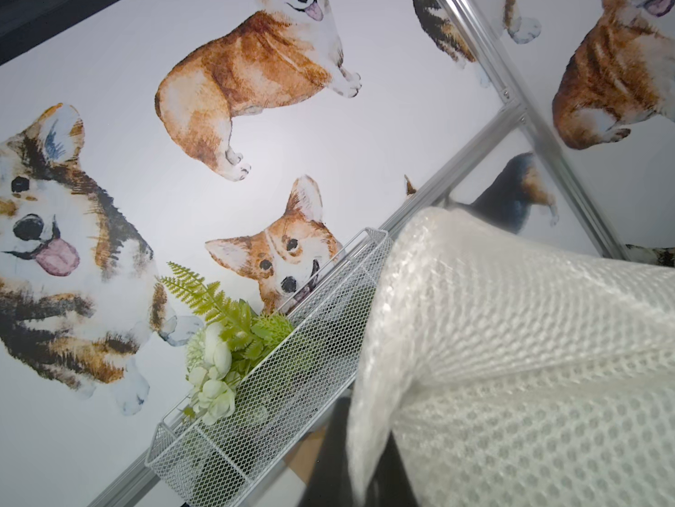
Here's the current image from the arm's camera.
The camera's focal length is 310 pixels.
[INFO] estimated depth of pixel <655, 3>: 37.3 cm
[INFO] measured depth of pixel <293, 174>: 52.7 cm
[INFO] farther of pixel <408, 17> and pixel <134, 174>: pixel <408, 17>
